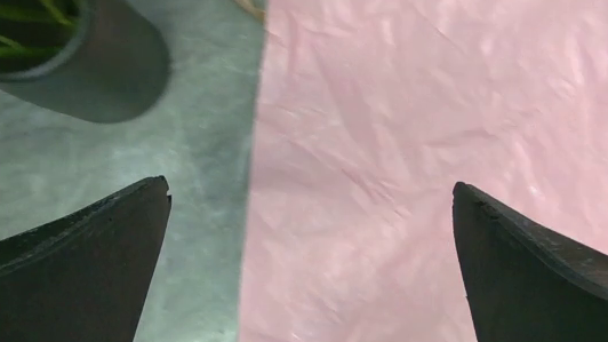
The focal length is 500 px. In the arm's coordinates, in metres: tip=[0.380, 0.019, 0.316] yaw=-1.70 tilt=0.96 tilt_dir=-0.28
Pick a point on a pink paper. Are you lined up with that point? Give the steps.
Pink paper: pixel (534, 84)
Where the gripper would land if it went straight down: (255, 170)
Offset right in the picture ~ 0.278 m
Offset up in the picture ~ 0.088 m
Picture right, in the arm's axes = (cos(yaw), sin(yaw)) = (cos(-1.70), sin(-1.70)) = (-0.129, -0.992)
Picture up, in the arm's axes = (-sin(yaw), cos(yaw)) = (0.992, -0.129)
Move = offset right * picture right + offset up * picture up = 0.278 * (-0.129, -0.992) + 0.088 * (0.992, -0.129) = (0.051, -0.287) m
Goal = tip + move = (0.380, 0.019) + (0.051, -0.287) = (0.431, -0.268) m
Distance to move = sqrt(0.051**2 + (-0.287)**2) = 0.291 m
Lined up (within 0.02 m)? 0.291 >= 0.02, so no
